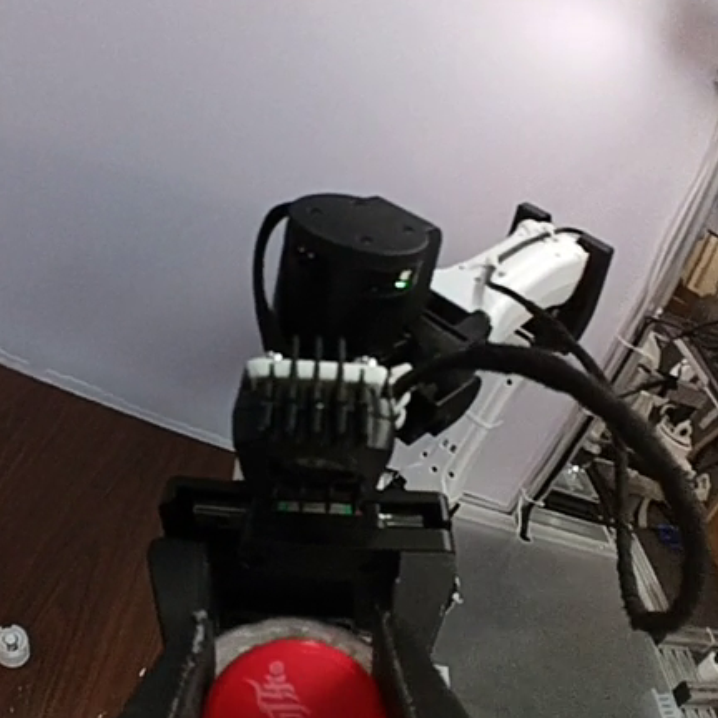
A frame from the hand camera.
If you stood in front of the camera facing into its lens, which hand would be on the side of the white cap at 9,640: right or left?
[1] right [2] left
1
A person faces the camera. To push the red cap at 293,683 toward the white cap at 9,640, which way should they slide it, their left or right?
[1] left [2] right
2
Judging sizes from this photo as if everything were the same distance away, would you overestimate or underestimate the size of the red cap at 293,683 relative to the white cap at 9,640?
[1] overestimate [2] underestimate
1
